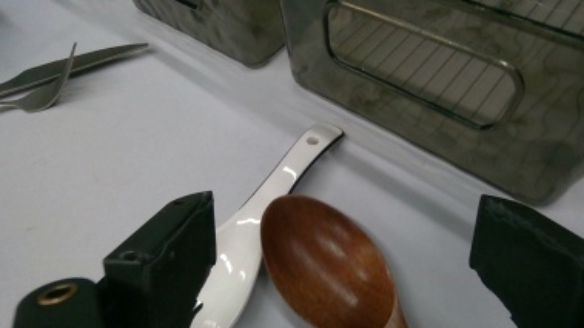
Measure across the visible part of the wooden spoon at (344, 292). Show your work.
Real size ≈ 3.7 cm
Endpoints: (313, 325), (382, 255)
Size in the image = √((382 − 313)² + (325 − 255)²) = 98 px
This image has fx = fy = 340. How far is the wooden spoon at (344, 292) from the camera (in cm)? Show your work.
Depth = focal length × real size ÷ size in the image = 340 × 3.7 ÷ 98 = 12.8 cm
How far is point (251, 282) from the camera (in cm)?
13.4
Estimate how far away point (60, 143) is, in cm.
20.6
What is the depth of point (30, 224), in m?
0.178
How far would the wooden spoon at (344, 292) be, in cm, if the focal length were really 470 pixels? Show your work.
Depth = focal length × real size ÷ size in the image = 470 × 3.7 ÷ 98 = 17.7 cm
